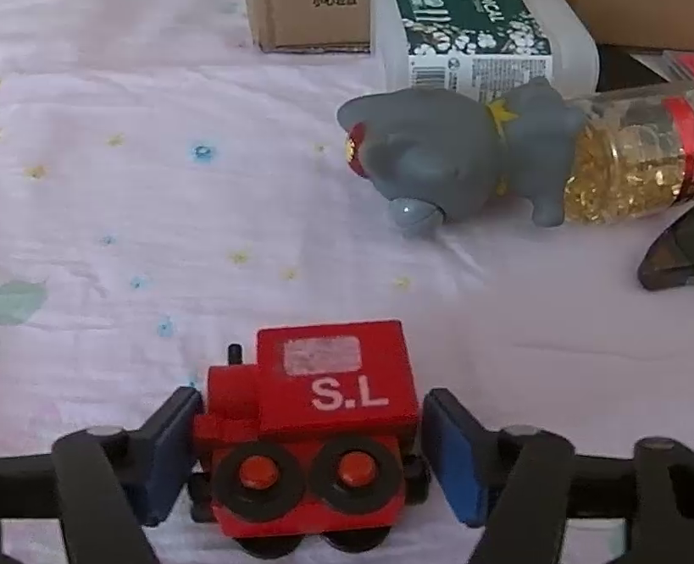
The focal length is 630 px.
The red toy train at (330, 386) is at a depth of 0.133 m.
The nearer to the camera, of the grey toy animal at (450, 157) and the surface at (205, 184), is the grey toy animal at (450, 157).
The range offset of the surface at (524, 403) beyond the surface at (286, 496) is 0.052 m.
